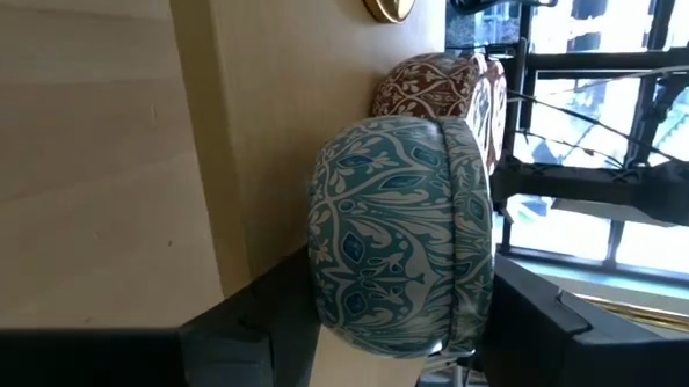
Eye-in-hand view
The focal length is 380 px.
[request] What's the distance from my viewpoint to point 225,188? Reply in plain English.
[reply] The camera's distance to point 225,188 comes out to 9 cm.
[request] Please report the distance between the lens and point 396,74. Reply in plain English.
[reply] Relative to the camera, point 396,74 sits at a depth of 15 cm.
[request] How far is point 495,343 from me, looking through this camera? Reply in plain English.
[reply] From the lens, point 495,343 is about 8 cm away.
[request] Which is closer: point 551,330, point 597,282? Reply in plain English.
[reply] In this photo, of point 551,330 and point 597,282, the one closer to the camera is point 551,330.
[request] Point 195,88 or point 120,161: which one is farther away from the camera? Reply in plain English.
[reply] Comparing point 195,88 with point 120,161, the object at greater depth is point 120,161.
